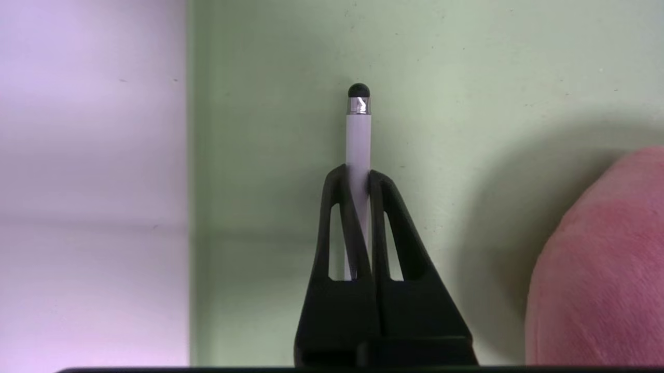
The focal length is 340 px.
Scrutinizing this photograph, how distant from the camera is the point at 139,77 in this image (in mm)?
135

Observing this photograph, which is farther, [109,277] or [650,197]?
[109,277]

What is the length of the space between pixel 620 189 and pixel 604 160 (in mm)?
36

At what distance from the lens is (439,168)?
0.139m

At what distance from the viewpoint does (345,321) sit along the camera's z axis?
6.6 centimetres

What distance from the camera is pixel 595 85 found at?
0.441ft

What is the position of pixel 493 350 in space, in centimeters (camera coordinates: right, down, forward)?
(7.4, 7.5, 15.2)

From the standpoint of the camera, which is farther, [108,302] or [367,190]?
[108,302]

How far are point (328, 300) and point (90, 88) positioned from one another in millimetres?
133

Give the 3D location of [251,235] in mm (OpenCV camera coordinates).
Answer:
(-34, 20, 143)

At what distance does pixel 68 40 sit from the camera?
0.132m

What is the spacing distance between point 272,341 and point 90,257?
3.49 inches

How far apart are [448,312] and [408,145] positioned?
83 mm

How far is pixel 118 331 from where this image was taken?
0.496 feet

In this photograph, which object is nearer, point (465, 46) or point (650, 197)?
point (650, 197)

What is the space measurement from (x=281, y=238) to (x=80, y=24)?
117 mm

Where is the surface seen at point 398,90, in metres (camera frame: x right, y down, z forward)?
(0.027, -0.039, 0.134)

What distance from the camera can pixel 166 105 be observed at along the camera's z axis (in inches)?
5.36

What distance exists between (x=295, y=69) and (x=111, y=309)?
0.440 feet

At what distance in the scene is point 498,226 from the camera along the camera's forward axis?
14.3 centimetres

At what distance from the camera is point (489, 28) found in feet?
0.429
